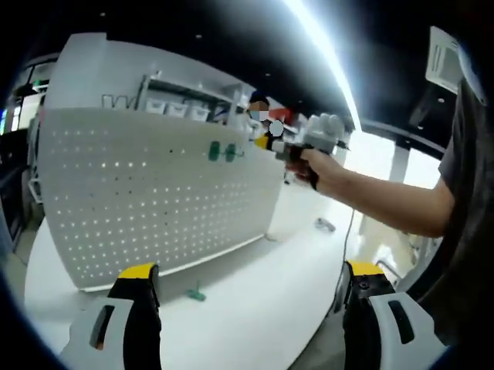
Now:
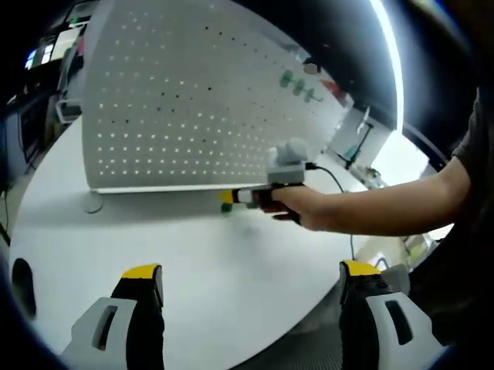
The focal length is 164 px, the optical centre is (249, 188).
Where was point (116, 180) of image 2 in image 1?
[97, 280]
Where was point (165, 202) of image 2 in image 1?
hidden
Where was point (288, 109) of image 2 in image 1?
[227, 178]
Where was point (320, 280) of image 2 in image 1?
[304, 324]
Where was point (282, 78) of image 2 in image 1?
[210, 151]
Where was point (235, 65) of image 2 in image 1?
[158, 160]
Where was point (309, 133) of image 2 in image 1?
[259, 188]
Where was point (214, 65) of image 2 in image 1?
[140, 168]
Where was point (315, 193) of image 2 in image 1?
moved
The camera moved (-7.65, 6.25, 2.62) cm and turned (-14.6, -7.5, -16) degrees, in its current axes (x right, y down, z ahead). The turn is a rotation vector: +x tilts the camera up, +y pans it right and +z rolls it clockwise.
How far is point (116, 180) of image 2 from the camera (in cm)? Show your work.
Match in image 1: (97, 280)
Lens distortion: too large to triangulate
Estimated depth ≈ 24.5 cm
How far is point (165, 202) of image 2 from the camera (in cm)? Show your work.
Match in image 1: hidden, so can't triangulate
Estimated depth ≈ 30.7 cm
